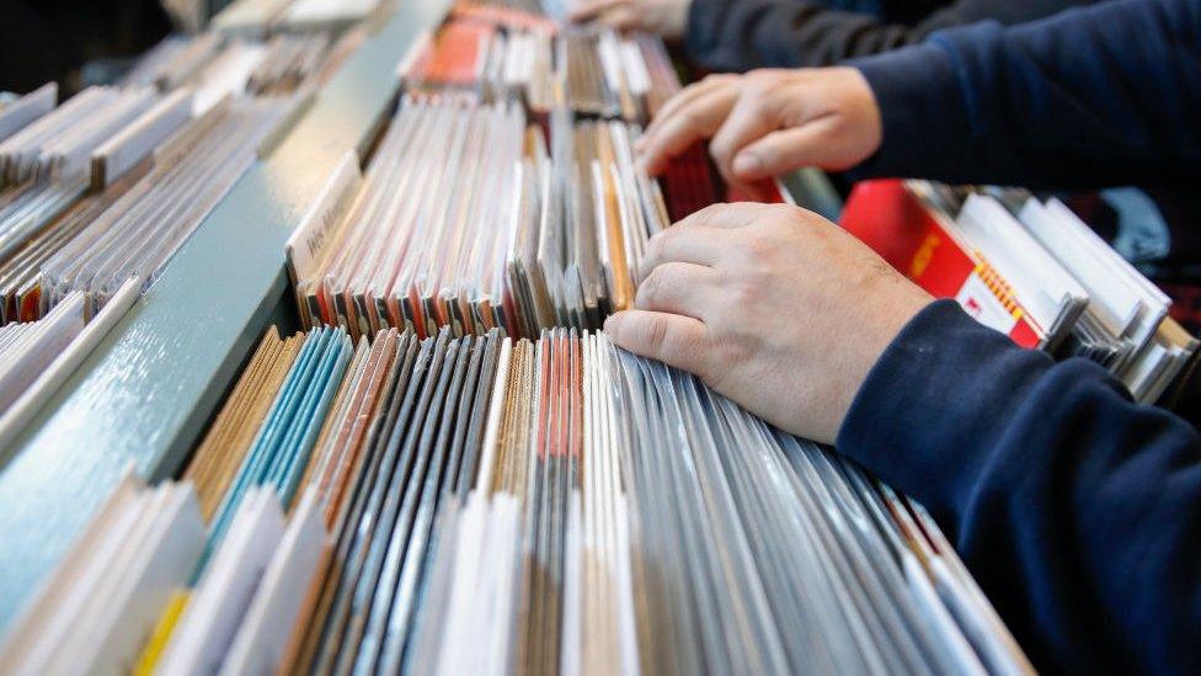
Question: What's the depth to the dark sleeve cuff at (938, 405)? Report lengths in cm. Tell me briefly.
Answer: Around 42.2 cm.

Question: More than 60 cm between the camera and point (19, 429)?
Answer: No.

Question: Estimate the camera's range to point (414, 502). Report lengths in cm. Answer in a sentence.
Answer: I'd estimate 41.2 cm.

Question: Give me the depth of point (1077, 386). Report lengths in cm. Answer in a sentence.
Answer: It's about 40.3 cm away.

Question: Tell me how far it is between point (19, 429) and the dark sleeve cuff at (938, 405). Report lengths in cm. Tell me briefly.
Answer: 45.0 cm

Question: From this vantage point, how far off is point (829, 378)? Report lengths in cm. Tell me briefly.
Answer: Around 44.5 cm.

